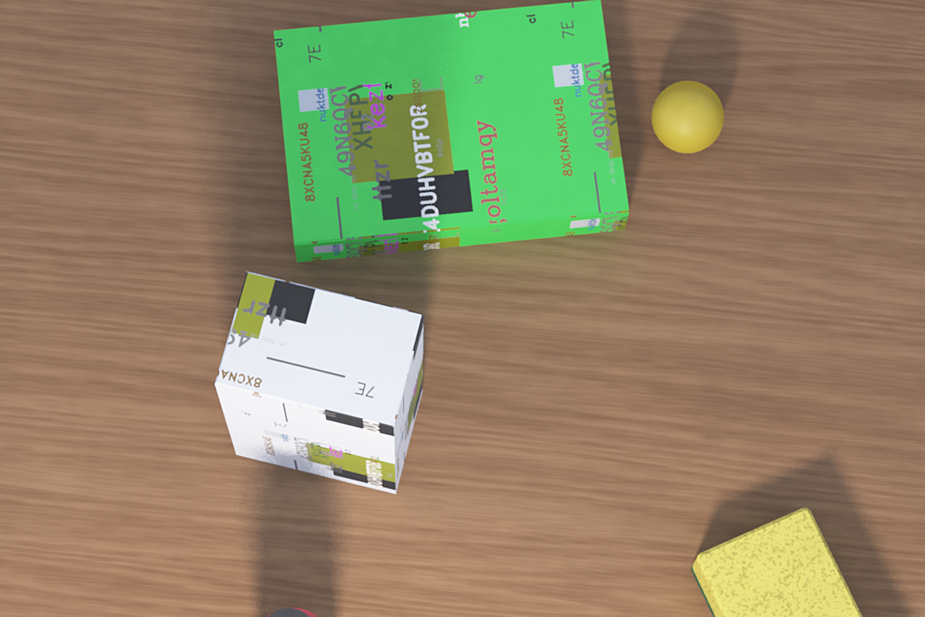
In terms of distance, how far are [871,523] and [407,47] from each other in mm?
388

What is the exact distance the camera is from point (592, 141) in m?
1.465

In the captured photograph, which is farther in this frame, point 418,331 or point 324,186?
point 324,186

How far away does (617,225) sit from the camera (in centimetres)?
147.7

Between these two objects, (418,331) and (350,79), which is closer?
(418,331)

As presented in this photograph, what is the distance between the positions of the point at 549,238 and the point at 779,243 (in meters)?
0.137

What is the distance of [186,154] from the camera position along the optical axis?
4.902 feet

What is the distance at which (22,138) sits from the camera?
1495 millimetres

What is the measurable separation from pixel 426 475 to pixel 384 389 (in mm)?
167

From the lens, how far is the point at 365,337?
1294 millimetres

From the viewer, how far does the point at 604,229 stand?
4.858 ft

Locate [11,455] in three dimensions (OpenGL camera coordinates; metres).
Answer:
(-0.260, -0.085, -1.441)

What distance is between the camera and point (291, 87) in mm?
1471

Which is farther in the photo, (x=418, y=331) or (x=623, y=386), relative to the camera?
(x=623, y=386)

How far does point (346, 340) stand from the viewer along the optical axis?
129.3cm

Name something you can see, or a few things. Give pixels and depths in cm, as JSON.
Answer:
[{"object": "ball", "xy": [687, 117], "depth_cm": 146.3}, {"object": "book", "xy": [449, 131], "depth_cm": 146.5}]

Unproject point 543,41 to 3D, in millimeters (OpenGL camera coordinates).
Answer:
(48, 158, -1482)

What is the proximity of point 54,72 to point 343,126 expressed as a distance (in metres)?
0.185
